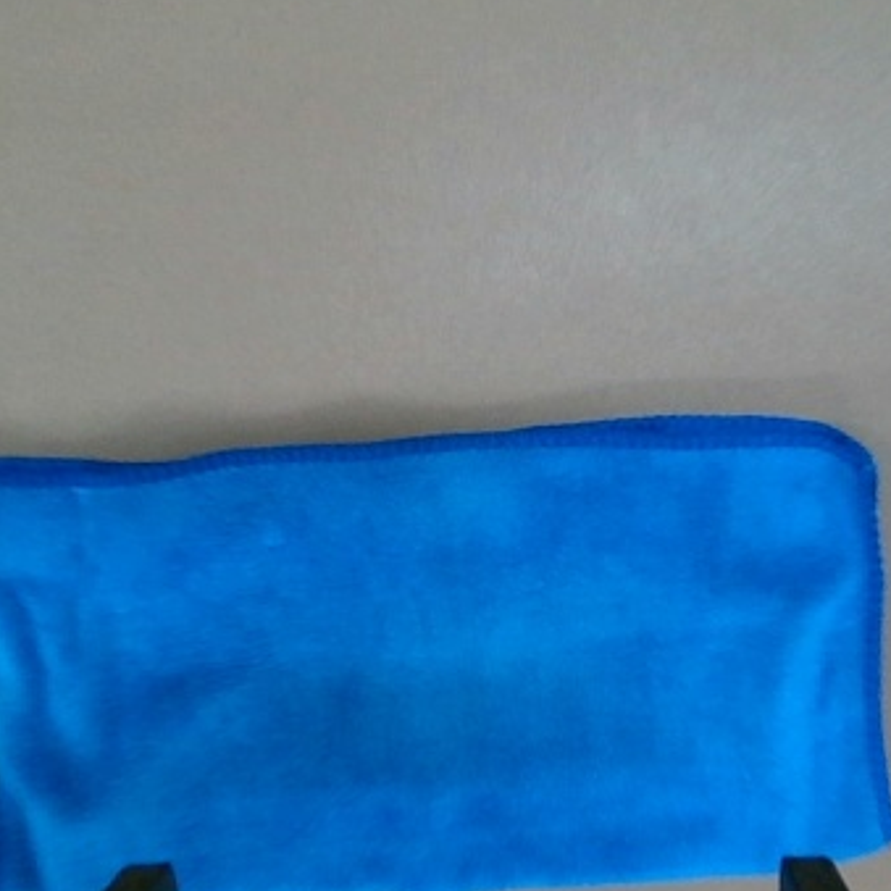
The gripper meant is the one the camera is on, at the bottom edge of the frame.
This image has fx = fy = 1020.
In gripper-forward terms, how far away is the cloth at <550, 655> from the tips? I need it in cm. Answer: ~15.6 centimetres
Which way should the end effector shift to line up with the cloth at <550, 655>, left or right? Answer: right
